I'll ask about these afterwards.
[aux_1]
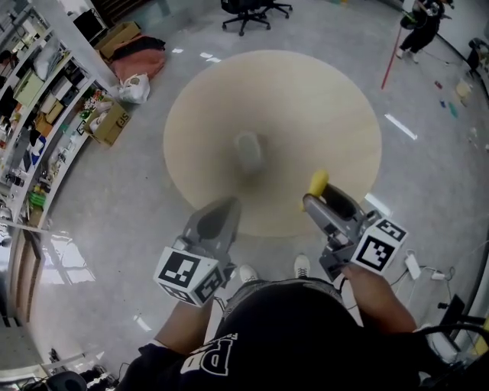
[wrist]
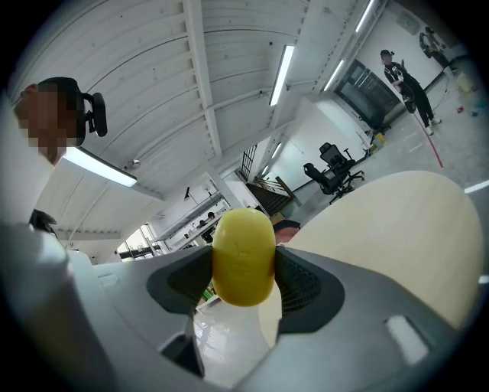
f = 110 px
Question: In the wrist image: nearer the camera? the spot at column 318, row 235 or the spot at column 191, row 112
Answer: the spot at column 318, row 235

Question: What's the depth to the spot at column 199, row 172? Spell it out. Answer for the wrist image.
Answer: two hundred ninety-seven centimetres

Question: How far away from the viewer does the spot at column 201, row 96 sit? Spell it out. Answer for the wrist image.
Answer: one hundred forty centimetres

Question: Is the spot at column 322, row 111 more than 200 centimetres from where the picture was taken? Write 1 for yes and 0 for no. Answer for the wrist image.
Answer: 1

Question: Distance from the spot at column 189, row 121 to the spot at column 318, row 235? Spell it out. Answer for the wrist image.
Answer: two hundred thirty-one centimetres

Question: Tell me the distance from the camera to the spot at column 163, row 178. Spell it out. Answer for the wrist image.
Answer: two hundred thirty-five centimetres

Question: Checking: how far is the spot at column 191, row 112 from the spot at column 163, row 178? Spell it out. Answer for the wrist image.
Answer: one hundred fifty-nine centimetres

